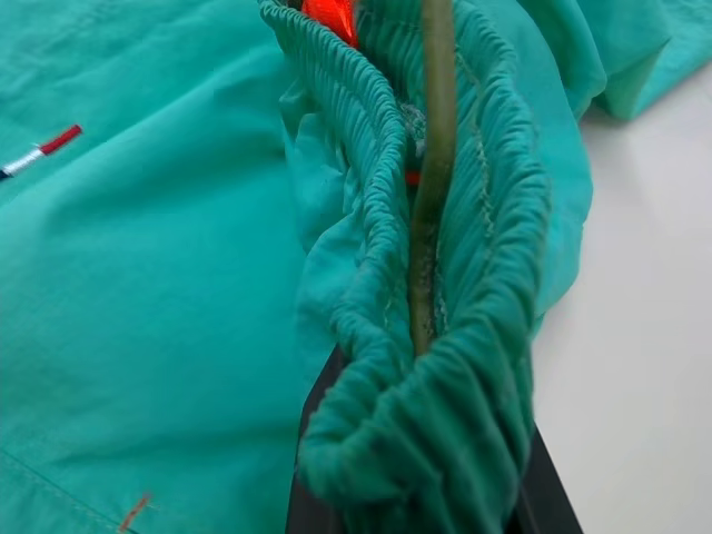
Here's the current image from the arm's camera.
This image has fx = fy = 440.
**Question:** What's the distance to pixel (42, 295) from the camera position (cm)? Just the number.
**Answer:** 13.5

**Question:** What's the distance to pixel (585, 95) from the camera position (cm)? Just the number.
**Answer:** 15.9

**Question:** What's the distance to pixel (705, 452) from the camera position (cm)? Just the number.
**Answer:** 16.6

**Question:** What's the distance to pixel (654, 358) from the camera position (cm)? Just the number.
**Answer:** 17.5

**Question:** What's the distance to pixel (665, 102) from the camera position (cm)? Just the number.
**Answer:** 21.8

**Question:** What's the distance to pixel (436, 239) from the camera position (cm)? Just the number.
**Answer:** 7.7

